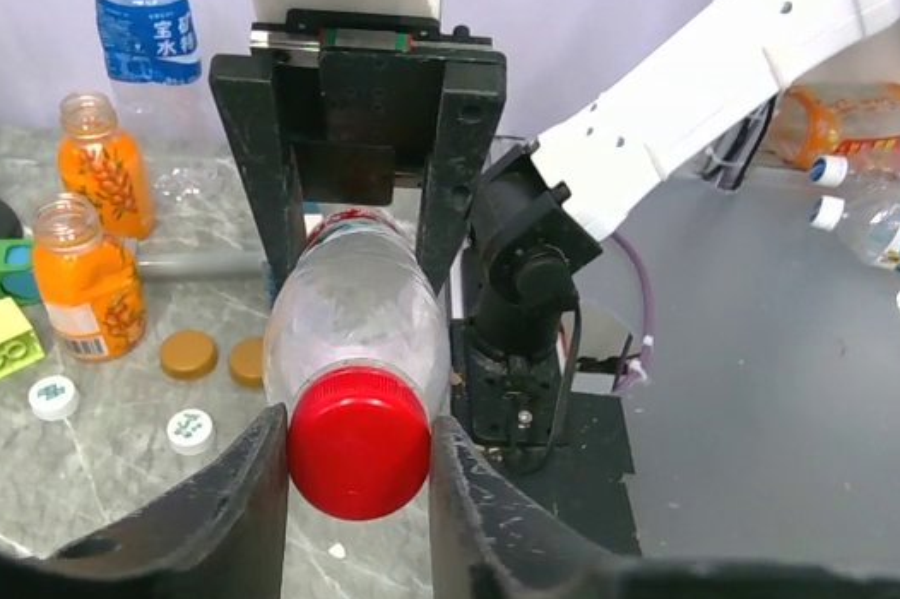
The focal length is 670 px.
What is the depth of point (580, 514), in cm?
43.2
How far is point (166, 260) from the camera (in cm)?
53.2
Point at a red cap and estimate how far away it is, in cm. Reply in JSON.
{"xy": [358, 432], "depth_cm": 13.7}
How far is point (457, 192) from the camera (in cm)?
24.0
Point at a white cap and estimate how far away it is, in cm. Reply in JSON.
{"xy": [55, 397], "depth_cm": 44.8}
